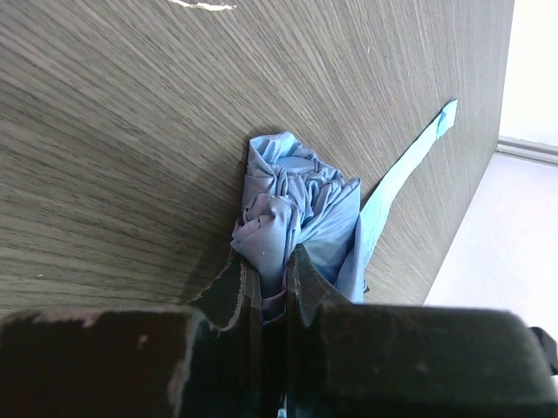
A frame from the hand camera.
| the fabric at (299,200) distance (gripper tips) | 2.7 centimetres |
